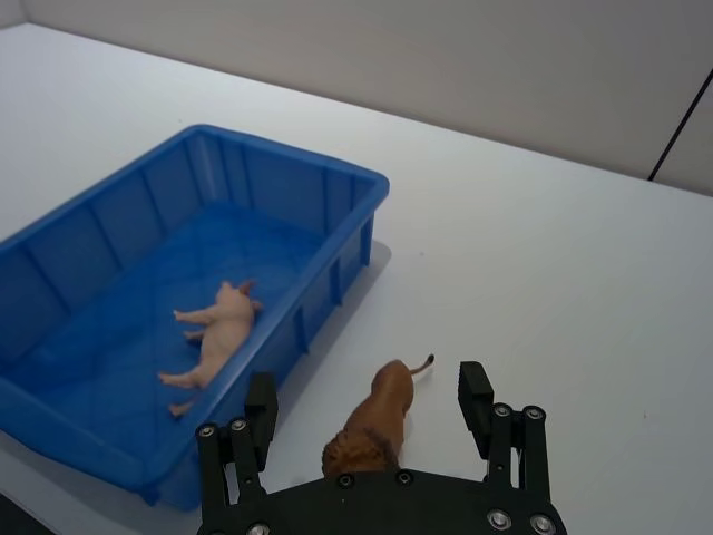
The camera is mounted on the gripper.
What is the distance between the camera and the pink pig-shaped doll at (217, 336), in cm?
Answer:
26.5
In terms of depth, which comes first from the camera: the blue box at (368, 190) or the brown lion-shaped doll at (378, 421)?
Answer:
brown lion-shaped doll
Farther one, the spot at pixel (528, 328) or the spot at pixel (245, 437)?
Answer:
spot at pixel (528, 328)
